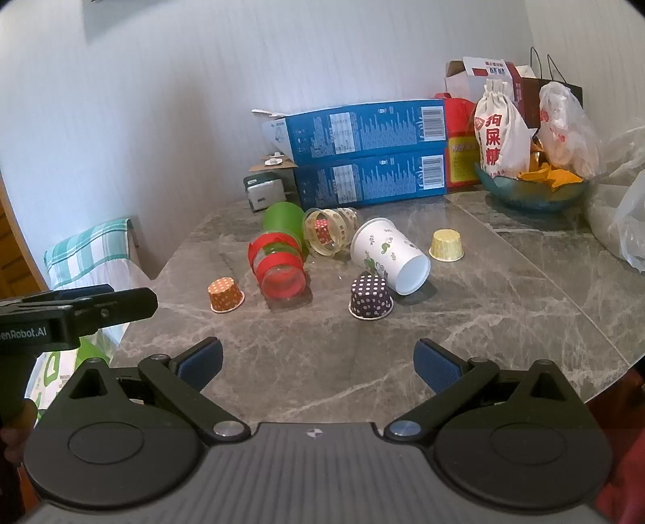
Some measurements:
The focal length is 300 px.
> Please report the distance between the lens and the surface at <469, 97>. In millimeters, please. Roughly is fine. Leave out the unit.
607
> How far apart, point to point, are the grey marble table seen at <504, 290> and the upside-down purple dotted paper cup seen at <370, 297>, in millimeters? Roughly is fine. Leave out the unit.
162
> is the upside-down purple dotted paper cup seen at <370, 297> further away than 100 mm from cam
(yes/no)
yes
> Of the surface at <421, 34> and the grey marble table seen at <504, 290>, is the latter farther from the camera? (yes/no)
no
> camera to the surface at <521, 334> longer than camera to the surface at <119, 176>? (yes/no)
no
